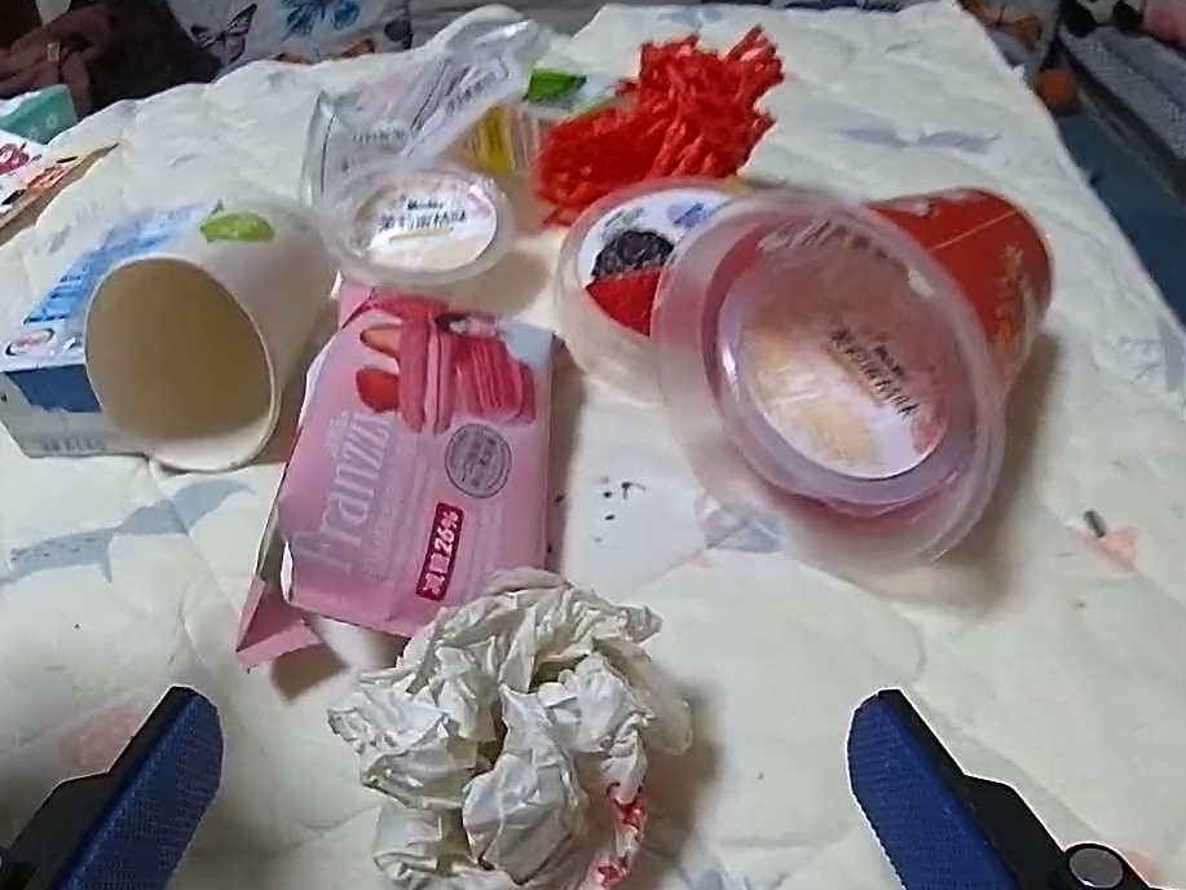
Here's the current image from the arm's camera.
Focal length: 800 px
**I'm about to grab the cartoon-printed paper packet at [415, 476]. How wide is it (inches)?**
Approximately 2.5 in.

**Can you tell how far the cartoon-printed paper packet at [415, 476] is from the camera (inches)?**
It's 7.2 in away.

